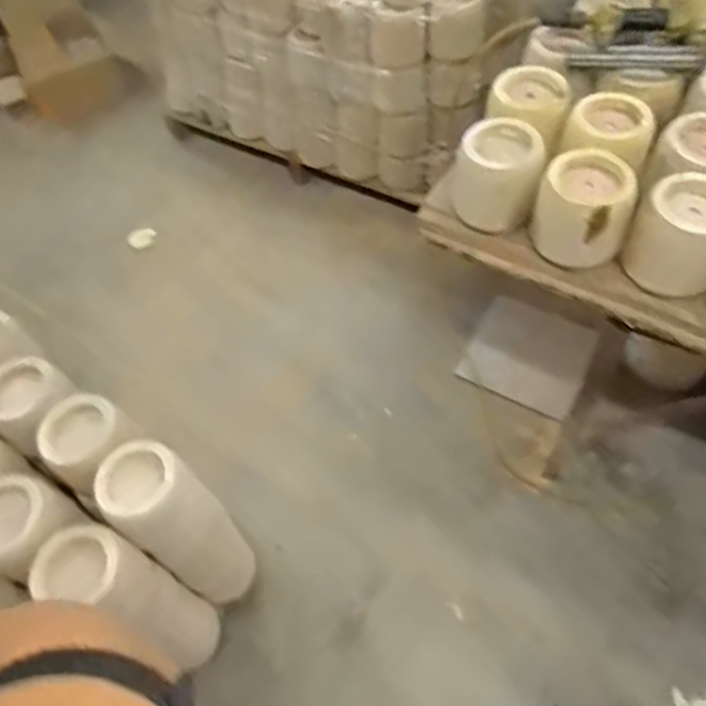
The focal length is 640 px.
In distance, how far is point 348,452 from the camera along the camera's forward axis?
5.146 feet

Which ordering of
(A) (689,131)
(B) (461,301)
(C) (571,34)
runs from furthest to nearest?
(B) (461,301) → (C) (571,34) → (A) (689,131)

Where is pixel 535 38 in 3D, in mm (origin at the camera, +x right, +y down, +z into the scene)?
(293, -504, 1034)

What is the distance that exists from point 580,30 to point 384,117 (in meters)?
0.633

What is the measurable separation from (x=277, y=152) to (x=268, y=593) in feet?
4.030

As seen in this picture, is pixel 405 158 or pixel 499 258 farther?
pixel 405 158

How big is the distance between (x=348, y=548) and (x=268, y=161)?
1156 mm

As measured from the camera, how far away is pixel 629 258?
2.992 ft

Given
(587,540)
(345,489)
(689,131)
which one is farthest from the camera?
(345,489)

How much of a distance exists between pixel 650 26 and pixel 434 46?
560 millimetres

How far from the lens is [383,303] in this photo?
172.2cm

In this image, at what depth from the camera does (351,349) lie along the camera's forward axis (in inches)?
67.05

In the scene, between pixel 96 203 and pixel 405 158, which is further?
pixel 96 203

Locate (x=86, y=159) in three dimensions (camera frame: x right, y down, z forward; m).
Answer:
(-0.874, -0.637, 2.114)

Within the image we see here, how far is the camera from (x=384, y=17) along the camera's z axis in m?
1.424

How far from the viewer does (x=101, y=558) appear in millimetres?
869

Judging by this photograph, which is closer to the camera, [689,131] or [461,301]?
[689,131]

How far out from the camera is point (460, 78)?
1.525 meters

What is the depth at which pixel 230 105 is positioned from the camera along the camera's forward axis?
1875 mm

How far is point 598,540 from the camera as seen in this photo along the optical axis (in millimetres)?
1344

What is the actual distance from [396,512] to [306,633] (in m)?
0.323

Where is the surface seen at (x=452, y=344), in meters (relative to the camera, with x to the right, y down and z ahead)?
(0.250, -0.023, 1.627)

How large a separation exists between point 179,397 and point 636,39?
1.288m
